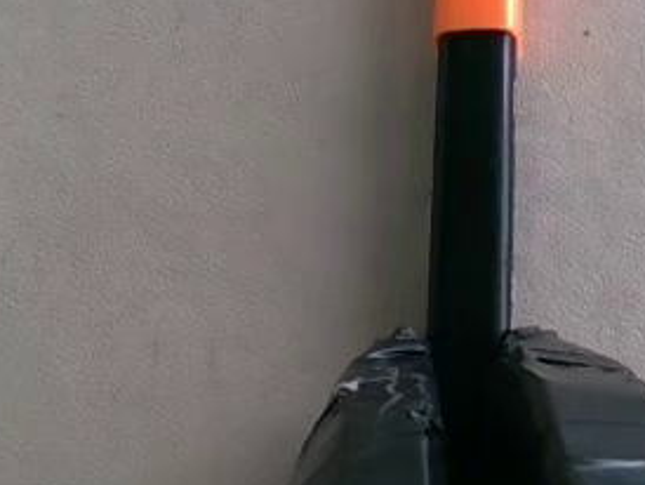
Could you estimate how far the orange pen at pixel [476, 170] is from the camera (cm)? Digits only.
10
How far does the surface at [22, 377] lie from the point of view of this shot (cm)? Digits only.
11
Is the surface at [613, 229] less than 22 cm out from the lens? (Y/N)
Y.
I want to know how far the surface at [326, 111] is from the camera. (Unit: cm) Digits only.
12
